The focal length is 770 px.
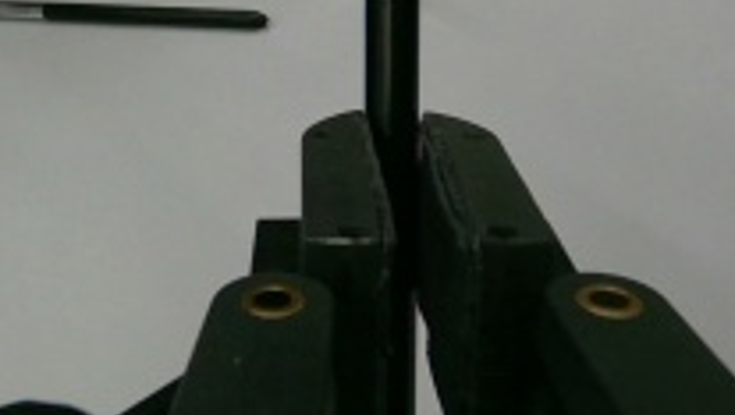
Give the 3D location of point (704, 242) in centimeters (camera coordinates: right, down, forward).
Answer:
(9.5, 0.9, 22.4)

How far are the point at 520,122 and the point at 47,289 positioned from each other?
6.31 inches

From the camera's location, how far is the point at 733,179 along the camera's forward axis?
0.775 ft

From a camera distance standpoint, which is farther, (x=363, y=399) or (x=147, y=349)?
(x=147, y=349)

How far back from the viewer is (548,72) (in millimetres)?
271

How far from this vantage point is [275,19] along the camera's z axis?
304mm

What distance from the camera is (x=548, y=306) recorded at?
71mm

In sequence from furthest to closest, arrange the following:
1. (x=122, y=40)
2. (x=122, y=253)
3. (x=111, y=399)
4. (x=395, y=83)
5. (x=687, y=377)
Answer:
1. (x=122, y=40)
2. (x=122, y=253)
3. (x=111, y=399)
4. (x=395, y=83)
5. (x=687, y=377)

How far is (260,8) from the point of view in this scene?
1.015ft

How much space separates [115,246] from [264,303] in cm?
18.9

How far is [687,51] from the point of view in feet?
0.887

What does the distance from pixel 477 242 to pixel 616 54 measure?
0.221 m

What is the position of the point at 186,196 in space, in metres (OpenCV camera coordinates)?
(-0.060, -0.004, 0.254)

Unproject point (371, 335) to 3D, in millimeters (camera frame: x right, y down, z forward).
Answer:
(0, 12, 76)

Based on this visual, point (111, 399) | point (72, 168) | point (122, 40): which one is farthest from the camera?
point (122, 40)

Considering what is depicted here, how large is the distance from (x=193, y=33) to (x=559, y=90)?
14.5 centimetres

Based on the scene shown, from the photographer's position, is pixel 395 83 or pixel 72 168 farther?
pixel 72 168

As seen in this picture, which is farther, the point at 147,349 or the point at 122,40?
the point at 122,40

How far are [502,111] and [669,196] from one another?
0.059 metres

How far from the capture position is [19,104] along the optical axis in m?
0.290

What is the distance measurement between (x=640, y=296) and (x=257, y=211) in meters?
0.184

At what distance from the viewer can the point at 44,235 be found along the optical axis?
0.250 metres

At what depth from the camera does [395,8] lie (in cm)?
8.6
